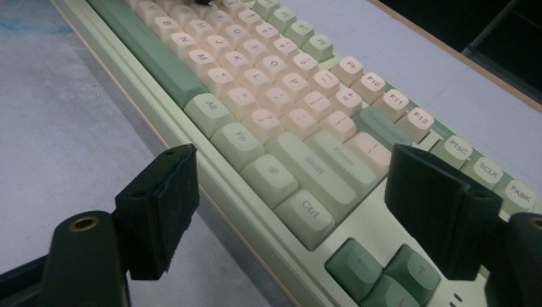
**Question:** From the camera's spot, on which side of the arrow keys located at (410,274) should I tell someone to look for the Ctrl key located at (306,216), left or right?
**Answer:** left

**Question:** After a quarter turn clockwise of the image, which of the Ctrl key located at (306,216) or the arrow keys located at (410,274) lies closer to the right edge?
**Answer:** the Ctrl key

**Question:** In standard image pixel coordinates, would the check x(the Ctrl key located at (306,216)) < x(the arrow keys located at (410,274)) pass?
**Answer:** yes

**Question:** Printing this photo line by line beginning at the top, would the Ctrl key located at (306,216) start printing later than the arrow keys located at (410,274)?
**Answer:** no

